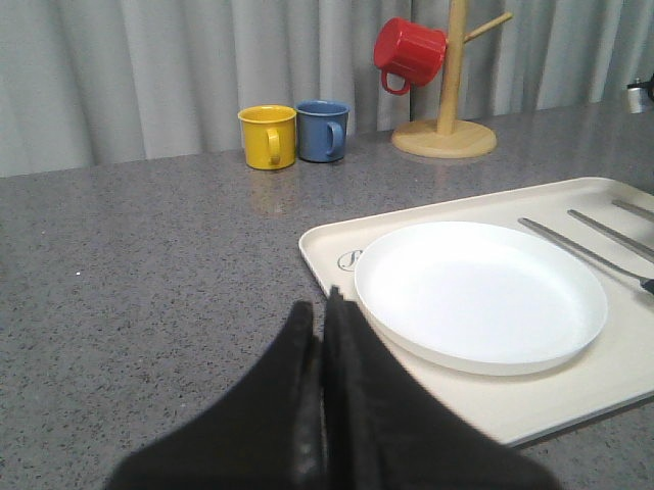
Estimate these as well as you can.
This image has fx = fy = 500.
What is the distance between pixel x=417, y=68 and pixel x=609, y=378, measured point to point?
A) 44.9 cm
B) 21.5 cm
A) 44.9 cm

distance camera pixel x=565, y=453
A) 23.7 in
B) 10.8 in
B) 10.8 in

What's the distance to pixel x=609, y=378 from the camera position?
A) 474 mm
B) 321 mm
B) 321 mm

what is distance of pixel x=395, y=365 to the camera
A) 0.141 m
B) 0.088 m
B) 0.088 m

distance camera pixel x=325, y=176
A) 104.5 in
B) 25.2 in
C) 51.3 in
B) 25.2 in

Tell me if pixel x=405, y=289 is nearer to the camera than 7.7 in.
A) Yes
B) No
B) No

